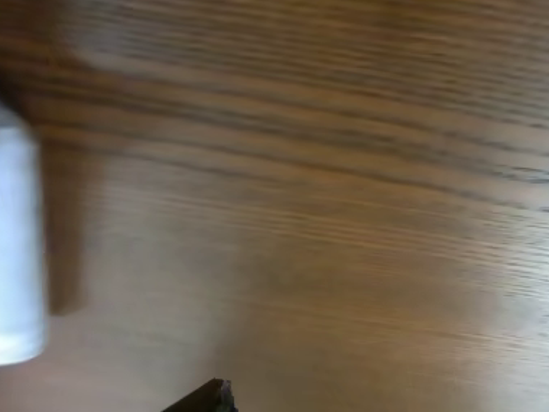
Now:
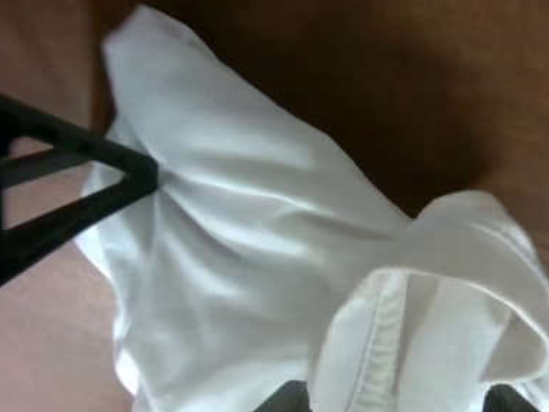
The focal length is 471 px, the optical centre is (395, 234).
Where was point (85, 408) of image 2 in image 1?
out of view
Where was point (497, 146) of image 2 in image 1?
out of view
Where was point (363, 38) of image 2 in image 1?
out of view
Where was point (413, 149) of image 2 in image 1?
out of view
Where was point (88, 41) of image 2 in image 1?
out of view
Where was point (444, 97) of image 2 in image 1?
out of view
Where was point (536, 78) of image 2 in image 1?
out of view
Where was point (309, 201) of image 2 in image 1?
out of view
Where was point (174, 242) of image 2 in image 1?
out of view
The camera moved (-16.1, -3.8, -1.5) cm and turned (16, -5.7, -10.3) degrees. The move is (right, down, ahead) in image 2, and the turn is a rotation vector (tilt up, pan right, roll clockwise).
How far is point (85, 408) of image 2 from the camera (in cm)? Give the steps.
Same point in image 1: out of view, so can't triangulate
Estimated depth ≈ 32.4 cm
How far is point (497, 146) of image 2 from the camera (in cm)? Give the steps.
Same point in image 1: out of view, so can't triangulate
Estimated depth ≈ 17.3 cm
